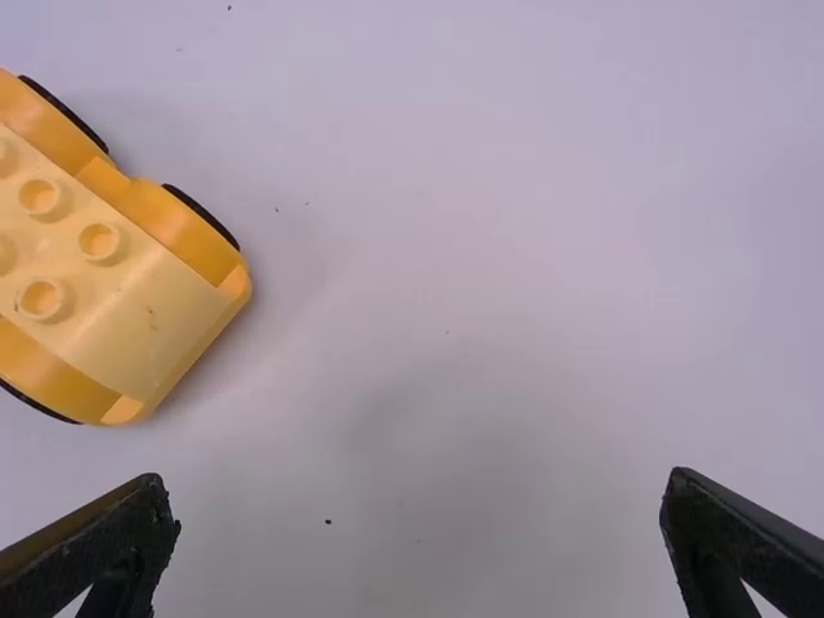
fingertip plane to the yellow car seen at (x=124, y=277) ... 3.4 centimetres
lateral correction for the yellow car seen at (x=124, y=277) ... left: 6.6 centimetres
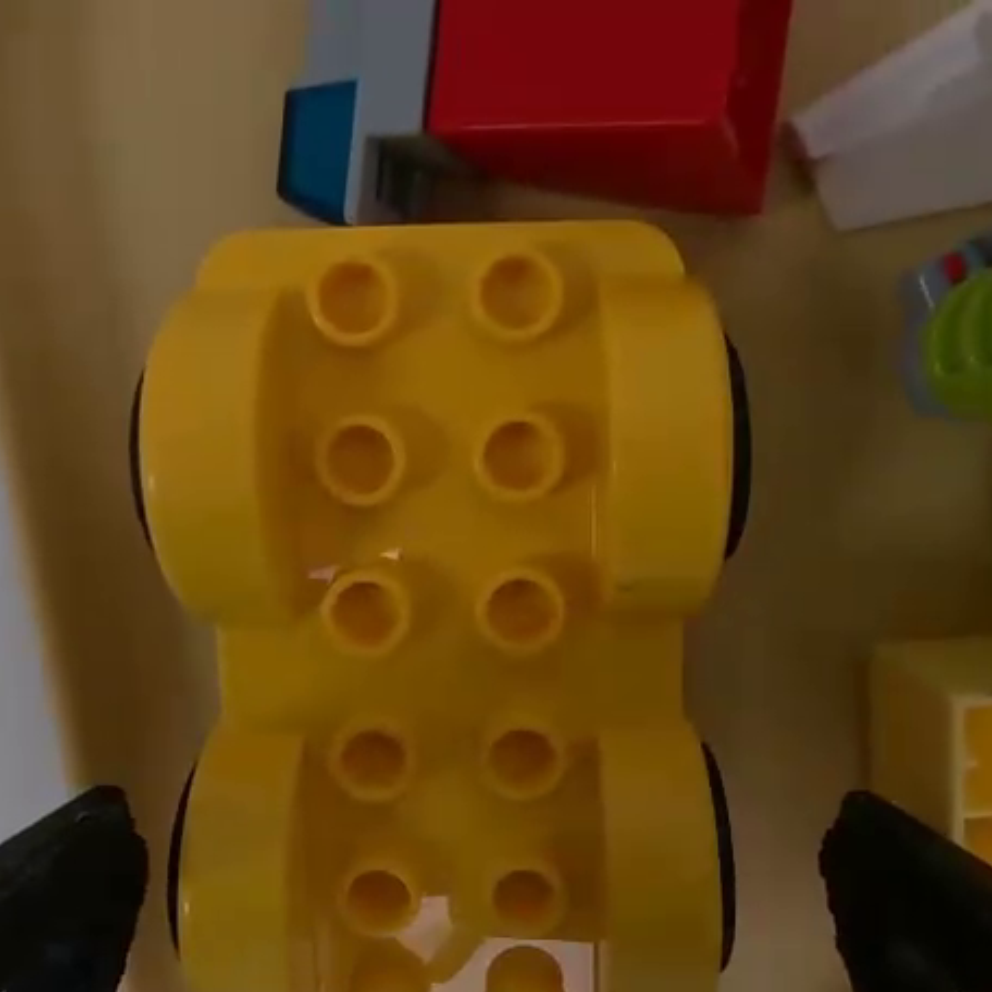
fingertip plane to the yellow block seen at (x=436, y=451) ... 1.0 centimetres
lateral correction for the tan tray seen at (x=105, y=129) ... left: 4.7 centimetres
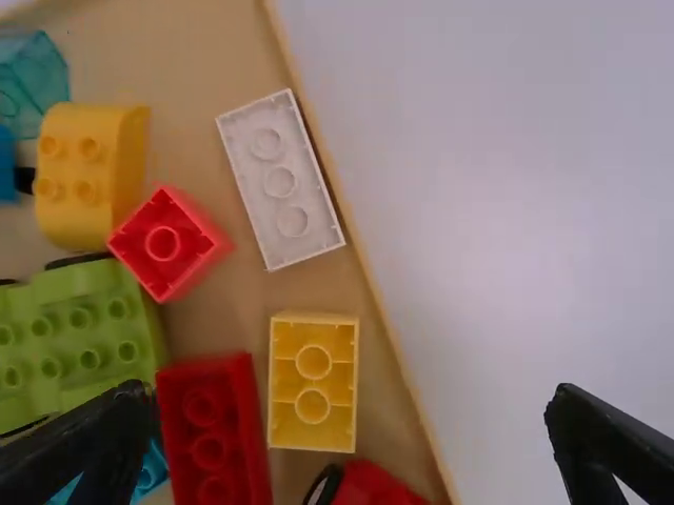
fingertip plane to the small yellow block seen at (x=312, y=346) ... 4.8 centimetres
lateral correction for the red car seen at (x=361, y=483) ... right: 0.5 centimetres
